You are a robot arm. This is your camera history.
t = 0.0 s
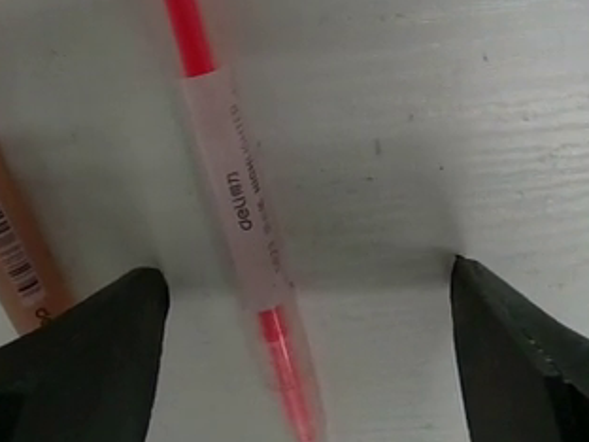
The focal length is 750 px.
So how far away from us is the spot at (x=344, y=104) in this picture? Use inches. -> 5.3
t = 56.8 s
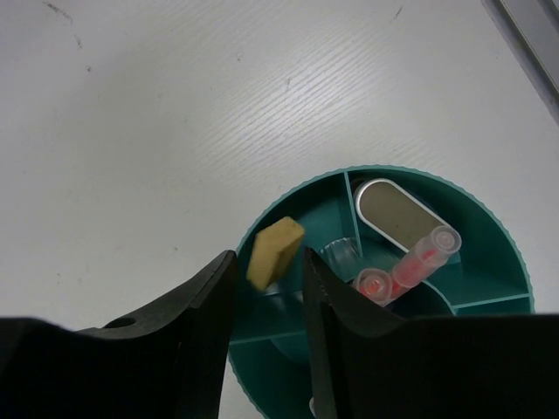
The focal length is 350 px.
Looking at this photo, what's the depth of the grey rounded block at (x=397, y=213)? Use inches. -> 7.5
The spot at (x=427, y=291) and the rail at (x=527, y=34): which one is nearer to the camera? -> spot at (x=427, y=291)
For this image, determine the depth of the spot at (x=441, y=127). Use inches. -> 9.7
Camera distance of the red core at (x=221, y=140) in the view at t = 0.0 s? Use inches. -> 5.4
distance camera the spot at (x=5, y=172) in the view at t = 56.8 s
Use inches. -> 10.8
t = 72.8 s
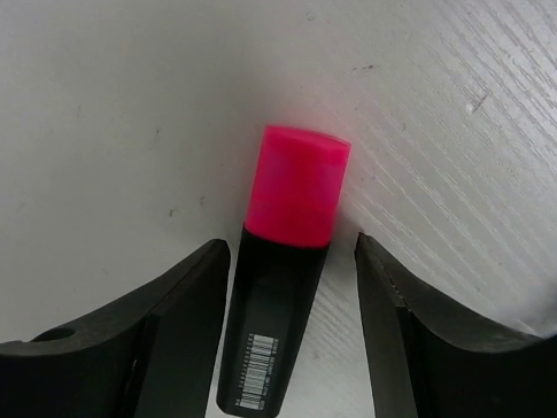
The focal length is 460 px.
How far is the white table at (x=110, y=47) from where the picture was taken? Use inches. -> 5.5
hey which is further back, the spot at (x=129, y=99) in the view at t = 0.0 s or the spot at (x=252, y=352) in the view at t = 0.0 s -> spot at (x=252, y=352) in the view at t = 0.0 s
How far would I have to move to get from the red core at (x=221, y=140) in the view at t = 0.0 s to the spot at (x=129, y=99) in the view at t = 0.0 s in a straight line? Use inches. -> 0.7
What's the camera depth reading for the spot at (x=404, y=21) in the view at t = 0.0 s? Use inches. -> 5.0
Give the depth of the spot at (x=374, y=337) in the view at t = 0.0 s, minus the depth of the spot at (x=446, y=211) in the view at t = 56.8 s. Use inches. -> -1.1
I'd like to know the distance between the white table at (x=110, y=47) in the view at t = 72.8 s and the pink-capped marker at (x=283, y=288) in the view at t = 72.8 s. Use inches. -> 3.6
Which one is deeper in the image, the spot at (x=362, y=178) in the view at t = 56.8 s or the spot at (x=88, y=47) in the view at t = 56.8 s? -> spot at (x=88, y=47) in the view at t = 56.8 s
